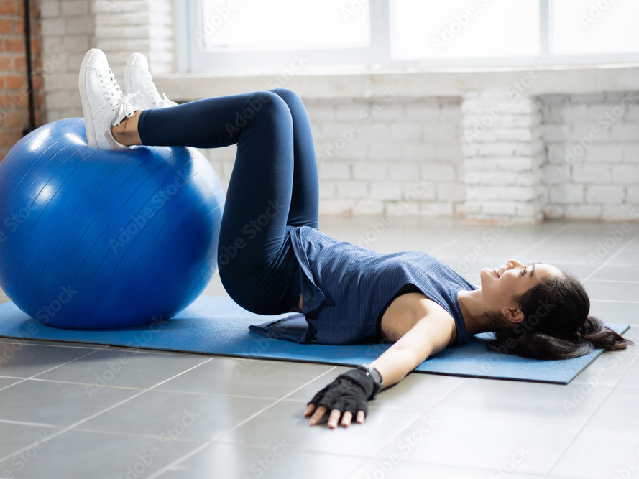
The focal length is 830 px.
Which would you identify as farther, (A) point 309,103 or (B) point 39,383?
(A) point 309,103

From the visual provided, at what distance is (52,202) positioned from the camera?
2.49 metres

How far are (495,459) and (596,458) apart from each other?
198 mm

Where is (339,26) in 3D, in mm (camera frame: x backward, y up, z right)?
(-5354, 1378, 130)

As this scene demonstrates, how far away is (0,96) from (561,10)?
3.57 metres

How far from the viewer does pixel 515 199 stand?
4.86 meters

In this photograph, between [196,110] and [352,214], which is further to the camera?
[352,214]

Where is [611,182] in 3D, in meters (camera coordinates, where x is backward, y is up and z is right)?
(-4.82, 0.33, 1.69)

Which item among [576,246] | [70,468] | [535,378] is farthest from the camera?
[576,246]

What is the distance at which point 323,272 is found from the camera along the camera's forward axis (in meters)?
2.48

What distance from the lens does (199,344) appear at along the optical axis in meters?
2.55

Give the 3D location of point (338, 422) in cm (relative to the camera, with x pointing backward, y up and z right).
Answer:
(-186, -41, 4)

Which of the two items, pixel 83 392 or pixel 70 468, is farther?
pixel 83 392

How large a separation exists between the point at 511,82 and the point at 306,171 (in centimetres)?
239

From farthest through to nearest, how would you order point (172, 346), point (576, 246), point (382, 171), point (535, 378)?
point (382, 171) → point (576, 246) → point (172, 346) → point (535, 378)

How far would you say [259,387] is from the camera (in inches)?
84.5

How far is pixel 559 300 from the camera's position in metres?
2.20

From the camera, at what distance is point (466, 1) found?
5.04 m

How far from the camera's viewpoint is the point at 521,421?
1.86 metres

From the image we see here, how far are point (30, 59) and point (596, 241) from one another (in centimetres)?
386

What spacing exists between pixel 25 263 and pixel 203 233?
0.55 metres

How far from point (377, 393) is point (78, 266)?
3.39ft

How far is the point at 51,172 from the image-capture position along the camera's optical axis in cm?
252
